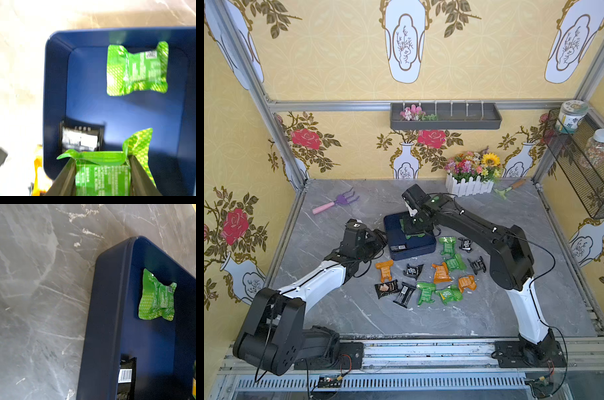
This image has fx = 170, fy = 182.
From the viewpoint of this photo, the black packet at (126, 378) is 7.6 inches away.
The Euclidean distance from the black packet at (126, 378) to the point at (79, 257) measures 5.7 inches.
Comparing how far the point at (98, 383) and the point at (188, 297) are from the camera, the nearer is the point at (98, 383).
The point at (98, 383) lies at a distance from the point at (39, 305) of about 3.4 inches.
